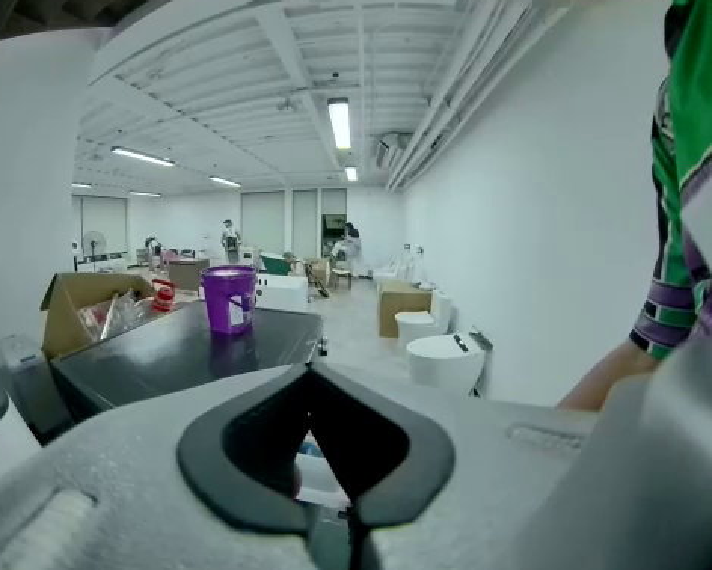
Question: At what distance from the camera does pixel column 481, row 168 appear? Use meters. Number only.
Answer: 1.974

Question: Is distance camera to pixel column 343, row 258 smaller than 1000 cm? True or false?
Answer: True.

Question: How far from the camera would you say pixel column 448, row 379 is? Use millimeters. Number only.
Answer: 1891

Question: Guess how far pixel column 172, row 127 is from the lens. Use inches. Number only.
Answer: 78.7

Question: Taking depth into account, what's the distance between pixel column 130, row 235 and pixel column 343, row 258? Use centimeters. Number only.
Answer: 462.6

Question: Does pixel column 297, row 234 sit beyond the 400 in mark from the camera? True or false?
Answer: False.

